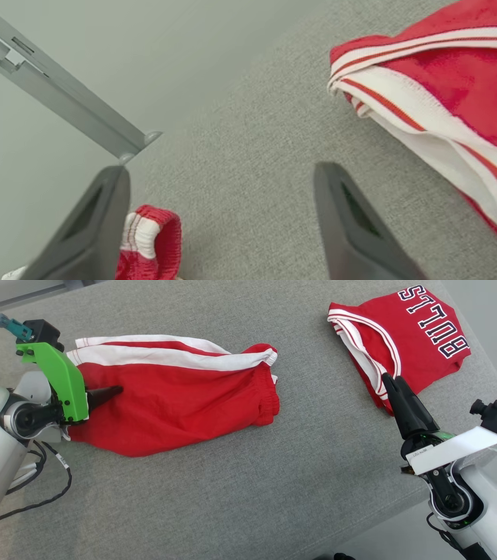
> What's the distance from my viewpoint to the surface at 232,145? Tell me briefly.
The distance between the lens and the surface at 232,145 is 14 inches.
> What's the distance from my viewpoint to the surface at 149,261? Tell me briefly.
The distance between the lens and the surface at 149,261 is 10 inches.
> What's the distance from my viewpoint to the surface at 191,191? Tell me briefly.
The distance between the lens and the surface at 191,191 is 13 inches.
> What's the distance from my viewpoint to the surface at 346,254? Tell me briefly.
The distance between the lens and the surface at 346,254 is 3 inches.
> What's the distance from my viewpoint to the surface at 444,246? Tell me briefly.
The distance between the lens and the surface at 444,246 is 8 inches.
> What's the distance from my viewpoint to the surface at 77,101? Tell me briefly.
The distance between the lens and the surface at 77,101 is 29 inches.
